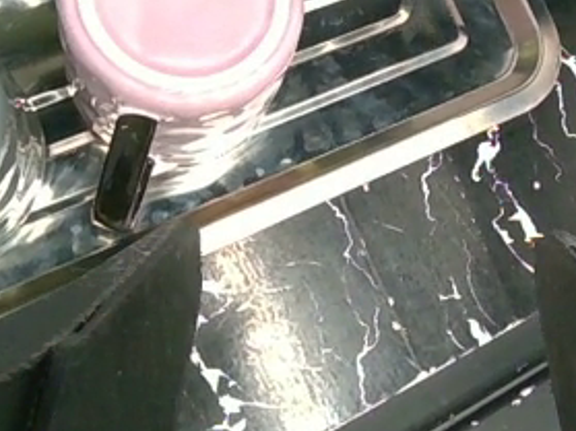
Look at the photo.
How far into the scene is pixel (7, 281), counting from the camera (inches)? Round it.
13
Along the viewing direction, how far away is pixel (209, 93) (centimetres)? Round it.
27
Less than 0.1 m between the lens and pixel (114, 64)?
No
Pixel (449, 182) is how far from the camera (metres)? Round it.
0.37
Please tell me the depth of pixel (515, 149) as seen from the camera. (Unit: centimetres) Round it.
38
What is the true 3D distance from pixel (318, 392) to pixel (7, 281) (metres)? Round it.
0.13
